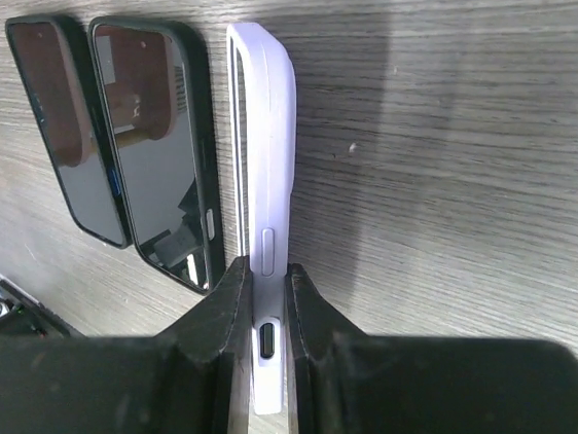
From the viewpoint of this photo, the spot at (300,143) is 0.167 metres away.
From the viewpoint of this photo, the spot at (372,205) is 0.160 metres away.
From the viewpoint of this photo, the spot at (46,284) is 0.467 metres away.
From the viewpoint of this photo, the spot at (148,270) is 0.297 metres away.
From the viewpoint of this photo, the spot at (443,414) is 0.030 metres away.
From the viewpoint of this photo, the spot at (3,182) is 0.403 metres away.
